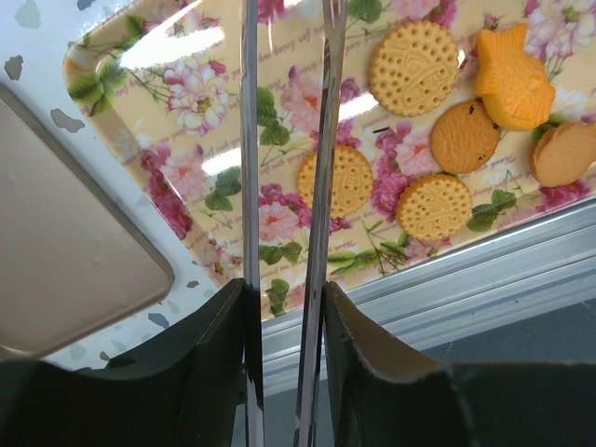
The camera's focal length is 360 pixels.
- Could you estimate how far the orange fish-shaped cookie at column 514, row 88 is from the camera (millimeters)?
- Approximately 188 millimeters
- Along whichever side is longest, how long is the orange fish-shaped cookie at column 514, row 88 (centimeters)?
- Approximately 5.7 centimeters
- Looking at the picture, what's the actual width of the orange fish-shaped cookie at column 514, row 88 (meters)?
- Approximately 0.038 meters
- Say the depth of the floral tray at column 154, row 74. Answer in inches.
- Approximately 8.0 inches
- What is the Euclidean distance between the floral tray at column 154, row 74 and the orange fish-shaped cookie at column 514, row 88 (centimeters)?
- Approximately 19.6 centimeters
